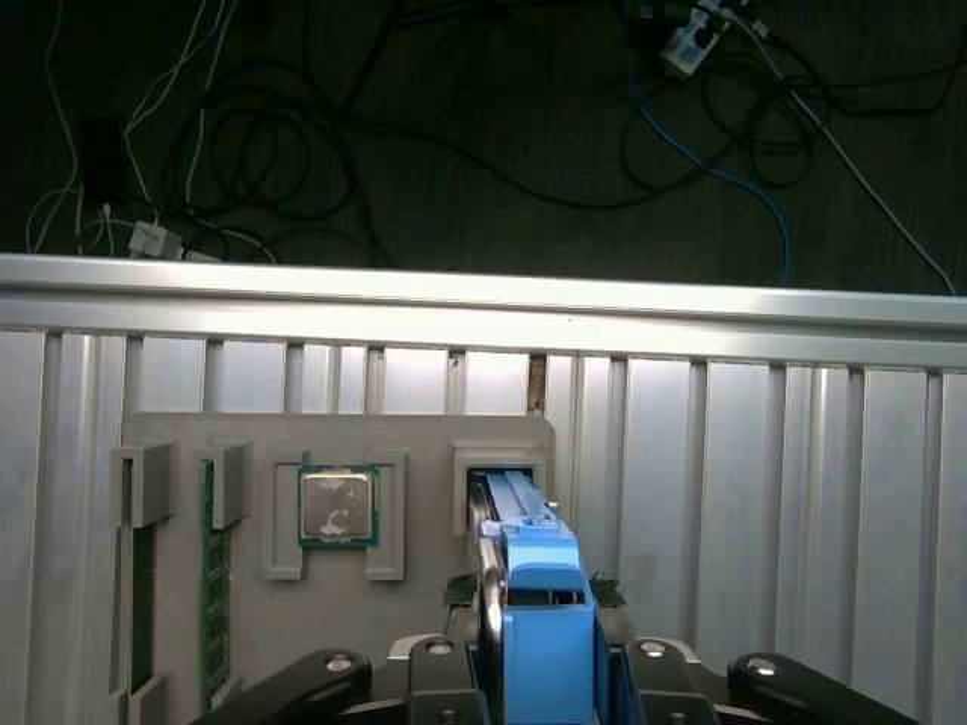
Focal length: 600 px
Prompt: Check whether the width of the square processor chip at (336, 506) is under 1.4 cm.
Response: No.

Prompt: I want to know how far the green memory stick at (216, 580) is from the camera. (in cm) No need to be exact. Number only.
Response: 27

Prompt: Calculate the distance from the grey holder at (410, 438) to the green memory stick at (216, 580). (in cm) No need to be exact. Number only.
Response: 11

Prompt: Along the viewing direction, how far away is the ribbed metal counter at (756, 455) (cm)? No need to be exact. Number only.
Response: 29

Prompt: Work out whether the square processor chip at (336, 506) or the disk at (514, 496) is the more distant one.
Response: square processor chip

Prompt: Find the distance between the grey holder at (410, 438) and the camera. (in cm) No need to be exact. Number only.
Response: 28

